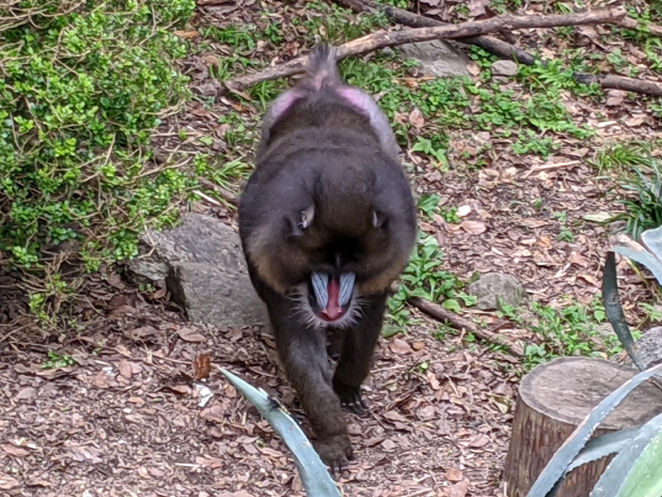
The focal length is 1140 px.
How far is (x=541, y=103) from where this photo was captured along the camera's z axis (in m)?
8.27

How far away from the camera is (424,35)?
802 centimetres

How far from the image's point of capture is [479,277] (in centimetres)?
661

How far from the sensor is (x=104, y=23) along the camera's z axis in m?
4.84

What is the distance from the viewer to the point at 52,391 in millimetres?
5254

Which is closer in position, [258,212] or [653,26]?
[258,212]

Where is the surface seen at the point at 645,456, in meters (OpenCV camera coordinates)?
(0.74, 0.49, 2.67)

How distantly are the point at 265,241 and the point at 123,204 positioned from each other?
76cm

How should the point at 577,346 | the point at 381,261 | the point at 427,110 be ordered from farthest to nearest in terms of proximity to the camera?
the point at 427,110 > the point at 577,346 > the point at 381,261

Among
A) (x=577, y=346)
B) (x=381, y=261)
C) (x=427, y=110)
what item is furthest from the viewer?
(x=427, y=110)

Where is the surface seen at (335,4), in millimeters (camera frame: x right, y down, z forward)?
(37, -1897, 8859)

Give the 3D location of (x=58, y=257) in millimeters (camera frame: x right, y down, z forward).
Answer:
(-1244, 40, 5203)

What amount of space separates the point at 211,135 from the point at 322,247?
306 centimetres

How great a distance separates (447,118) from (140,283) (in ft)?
9.45

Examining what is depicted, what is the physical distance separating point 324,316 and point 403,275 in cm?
184

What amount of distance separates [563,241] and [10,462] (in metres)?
3.80

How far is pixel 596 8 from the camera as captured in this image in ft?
30.6

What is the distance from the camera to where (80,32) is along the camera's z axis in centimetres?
473

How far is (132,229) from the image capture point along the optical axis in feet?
17.0

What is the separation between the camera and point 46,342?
553 cm

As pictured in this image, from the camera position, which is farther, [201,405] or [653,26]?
[653,26]

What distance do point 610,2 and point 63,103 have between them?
6.04 m

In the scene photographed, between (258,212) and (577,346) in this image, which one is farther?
(577,346)
